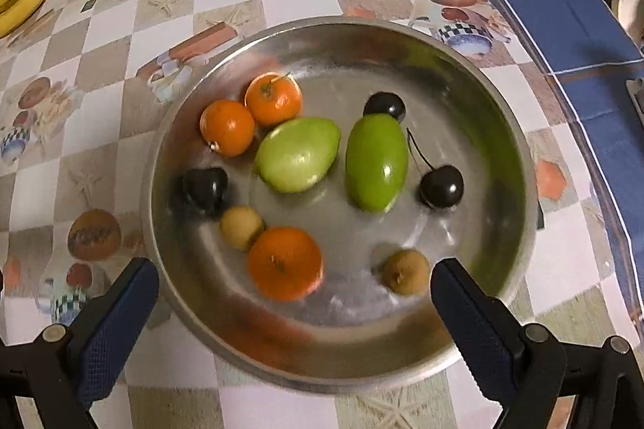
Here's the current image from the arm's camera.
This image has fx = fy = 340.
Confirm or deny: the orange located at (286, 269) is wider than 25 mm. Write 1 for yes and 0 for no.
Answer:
1
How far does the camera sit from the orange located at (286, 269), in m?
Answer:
Roughly 0.16 m.
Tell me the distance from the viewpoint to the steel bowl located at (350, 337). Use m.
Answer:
Roughly 0.17 m.
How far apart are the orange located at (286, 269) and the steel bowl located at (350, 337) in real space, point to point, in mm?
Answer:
Roughly 59 mm.
